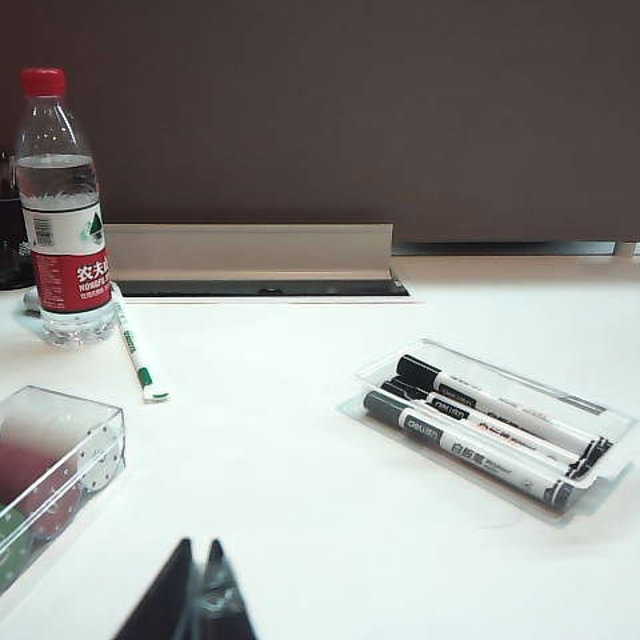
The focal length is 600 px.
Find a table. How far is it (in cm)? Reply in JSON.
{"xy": [284, 454], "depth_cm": 39.6}
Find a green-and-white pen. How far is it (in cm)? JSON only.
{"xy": [136, 358], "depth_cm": 50.7}
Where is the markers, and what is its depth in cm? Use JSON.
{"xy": [486, 428], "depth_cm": 39.7}
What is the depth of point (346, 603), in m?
0.29
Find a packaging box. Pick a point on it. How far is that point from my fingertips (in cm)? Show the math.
Where the fingertips would meet: pixel (197, 564), depth: about 9.5 cm
Packaging box: pixel (616, 428), depth: about 38.1 cm
Ahead = object depth - fingertip depth = 38.1 - 9.5 = 28.6 cm
Right of the fingertips: about 23.4 cm
Down from the fingertips: about 2.9 cm
Total distance = sqrt(ahead^2 + right^2 + down^2) = sqrt(28.6^2 + 23.4^2 + 2.9^2) = 37.1 cm
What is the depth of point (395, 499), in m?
0.36
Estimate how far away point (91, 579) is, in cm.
30.3
